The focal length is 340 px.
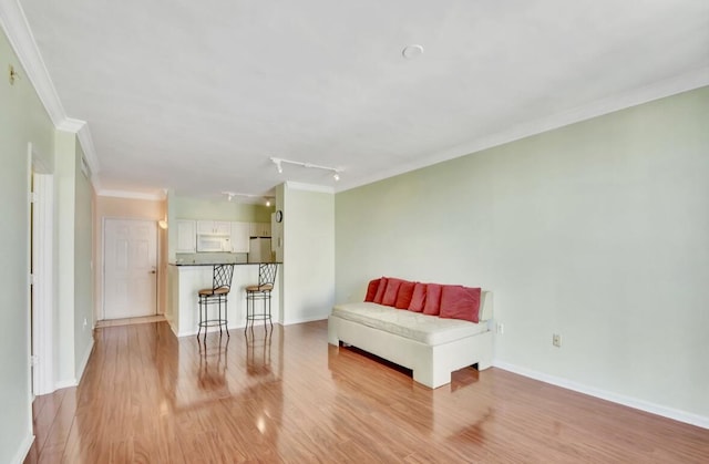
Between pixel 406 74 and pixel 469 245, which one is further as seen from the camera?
pixel 469 245

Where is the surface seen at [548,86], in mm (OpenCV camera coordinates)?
(1541, -1150, 2688)

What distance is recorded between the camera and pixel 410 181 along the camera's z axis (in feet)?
16.4

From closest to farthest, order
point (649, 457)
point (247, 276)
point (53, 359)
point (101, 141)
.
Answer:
point (649, 457) < point (53, 359) < point (101, 141) < point (247, 276)

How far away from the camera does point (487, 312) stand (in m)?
3.76

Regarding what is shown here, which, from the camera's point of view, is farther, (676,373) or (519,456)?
(676,373)

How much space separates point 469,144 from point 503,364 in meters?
2.54

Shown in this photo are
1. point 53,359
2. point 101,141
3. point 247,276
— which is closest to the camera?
point 53,359

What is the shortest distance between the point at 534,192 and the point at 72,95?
426 cm

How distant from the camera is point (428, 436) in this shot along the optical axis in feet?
7.79

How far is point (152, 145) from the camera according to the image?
13.0ft

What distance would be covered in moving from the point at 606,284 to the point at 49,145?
16.5 ft

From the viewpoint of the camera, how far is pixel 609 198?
2.96 meters

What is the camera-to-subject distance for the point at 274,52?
2.18 metres

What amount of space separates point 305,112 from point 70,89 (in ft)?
5.99

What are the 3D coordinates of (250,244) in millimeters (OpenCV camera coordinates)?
(-2473, 291, 8094)

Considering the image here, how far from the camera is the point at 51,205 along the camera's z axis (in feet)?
9.88

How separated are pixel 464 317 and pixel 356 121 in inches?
94.2

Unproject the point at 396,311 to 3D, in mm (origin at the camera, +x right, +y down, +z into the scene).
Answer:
(520, 999, 4246)

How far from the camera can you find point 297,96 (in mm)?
2807

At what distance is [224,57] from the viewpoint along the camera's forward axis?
7.28ft

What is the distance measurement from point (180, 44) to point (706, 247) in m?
3.87

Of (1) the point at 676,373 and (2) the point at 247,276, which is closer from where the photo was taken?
(1) the point at 676,373
